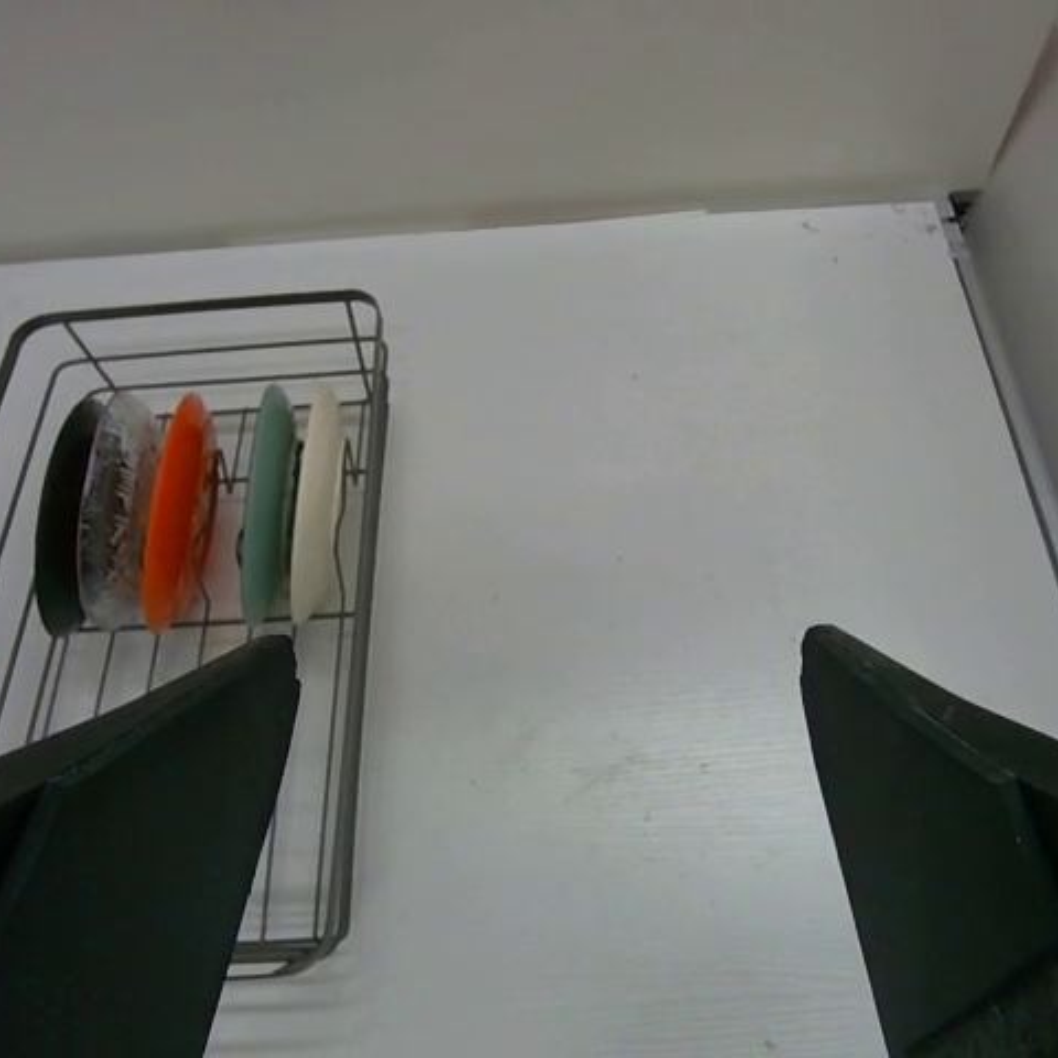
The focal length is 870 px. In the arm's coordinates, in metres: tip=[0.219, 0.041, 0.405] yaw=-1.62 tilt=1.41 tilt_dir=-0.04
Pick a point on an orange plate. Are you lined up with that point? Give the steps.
Orange plate: at (184, 494)
Spot straight below the gripper: (617, 923)
Error right in the image ≈ -0.228 m
Error up in the image ≈ 0.204 m
Image right, in the arm's axes = (cos(yaw), sin(yaw)) = (cos(-1.62), sin(-1.62)) = (-0.049, -0.999)
Image up, in the arm's axes = (-sin(yaw), cos(yaw)) = (0.999, -0.049)
Move = error right · image right + error up · image up = -0.228 · (-0.049, -0.999) + 0.204 · (0.999, -0.049) = (0.215, 0.218) m
Target = tip + move = (0.219, 0.041) + (0.215, 0.218) = (0.434, 0.259) m
Length of the move = √(0.215² + 0.218²) = 0.306 m
Lined up (within 0.02 m)? 0.306 ≥ 0.02, so no
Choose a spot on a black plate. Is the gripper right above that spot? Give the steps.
Black plate: at (56, 530)
Spot straight below the gripper: (617, 923)
Error right in the image ≈ -0.298 m
Error up in the image ≈ 0.186 m
Image right, in the arm's axes = (cos(yaw), sin(yaw)) = (cos(-1.62), sin(-1.62)) = (-0.049, -0.999)
Image up, in the arm's axes = (-sin(yaw), cos(yaw)) = (0.999, -0.049)
Move = error right · image right + error up · image up = -0.298 · (-0.049, -0.999) + 0.186 · (0.999, -0.049) = (0.200, 0.289) m
Target = tip + move = (0.219, 0.041) + (0.200, 0.289) = (0.419, 0.330) m
Length of the move = √(0.200² + 0.289²) = 0.351 m
Lined up (within 0.02 m)? 0.351 ≥ 0.02, so no
